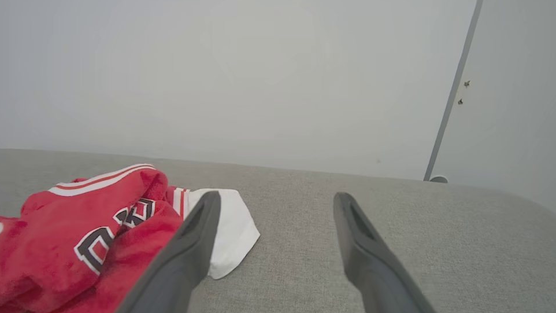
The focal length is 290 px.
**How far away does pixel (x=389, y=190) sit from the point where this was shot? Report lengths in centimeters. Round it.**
41 cm

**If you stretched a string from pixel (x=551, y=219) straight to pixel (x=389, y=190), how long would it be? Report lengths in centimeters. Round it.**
21 cm

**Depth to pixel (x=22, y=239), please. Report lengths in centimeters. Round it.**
20 cm

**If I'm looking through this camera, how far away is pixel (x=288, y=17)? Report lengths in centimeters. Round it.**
51 cm

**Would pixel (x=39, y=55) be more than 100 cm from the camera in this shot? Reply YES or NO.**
NO

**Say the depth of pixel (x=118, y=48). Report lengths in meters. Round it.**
0.55 m

